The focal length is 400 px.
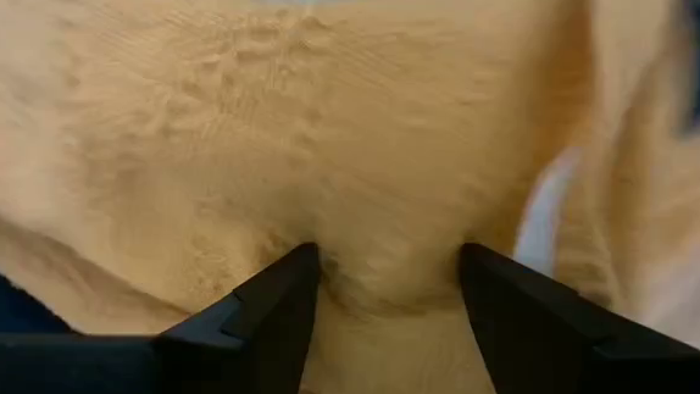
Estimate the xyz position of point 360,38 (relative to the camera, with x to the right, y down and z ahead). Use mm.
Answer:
(3, -48, 118)

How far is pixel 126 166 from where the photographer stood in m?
0.13

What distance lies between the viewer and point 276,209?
120 mm

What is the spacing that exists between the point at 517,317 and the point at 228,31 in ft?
0.37

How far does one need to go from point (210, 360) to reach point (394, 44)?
0.10m

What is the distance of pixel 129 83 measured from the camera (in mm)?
127

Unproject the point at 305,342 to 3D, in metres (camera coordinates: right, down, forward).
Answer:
(-0.010, 0.033, 0.090)

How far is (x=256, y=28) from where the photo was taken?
120mm

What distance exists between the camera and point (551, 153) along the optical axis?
0.393 ft

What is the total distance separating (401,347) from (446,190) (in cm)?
5.0

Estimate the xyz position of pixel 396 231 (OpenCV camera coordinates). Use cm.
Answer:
(1.4, 1.0, 11.6)

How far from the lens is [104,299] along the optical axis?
135 mm

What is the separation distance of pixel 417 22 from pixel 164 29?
82 millimetres

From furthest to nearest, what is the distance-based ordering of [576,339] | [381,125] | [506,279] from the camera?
[381,125] → [506,279] → [576,339]

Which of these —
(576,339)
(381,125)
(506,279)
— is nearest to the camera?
(576,339)

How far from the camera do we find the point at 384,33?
4.65 inches

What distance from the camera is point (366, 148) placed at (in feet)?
0.38

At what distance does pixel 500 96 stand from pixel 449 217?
38 mm

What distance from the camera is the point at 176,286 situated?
126 millimetres

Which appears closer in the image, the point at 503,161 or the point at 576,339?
the point at 576,339

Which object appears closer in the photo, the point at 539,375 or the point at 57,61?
the point at 539,375

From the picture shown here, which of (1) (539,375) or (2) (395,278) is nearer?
(1) (539,375)

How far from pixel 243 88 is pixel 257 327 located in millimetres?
81
